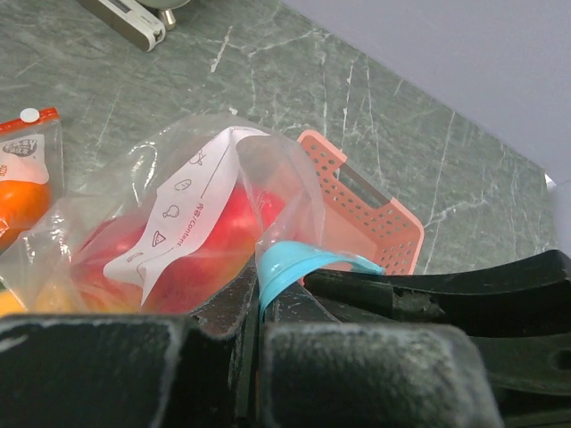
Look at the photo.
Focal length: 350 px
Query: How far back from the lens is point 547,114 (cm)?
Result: About 71.9 cm from the camera.
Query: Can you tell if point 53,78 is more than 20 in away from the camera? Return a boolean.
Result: false
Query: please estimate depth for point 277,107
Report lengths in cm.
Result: Approximately 52.3 cm.
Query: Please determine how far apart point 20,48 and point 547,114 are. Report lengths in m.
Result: It comes to 0.902 m.
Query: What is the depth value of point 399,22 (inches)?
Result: It's 23.9 in away.
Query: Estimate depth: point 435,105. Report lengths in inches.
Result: Roughly 28.8 in from the viewpoint.
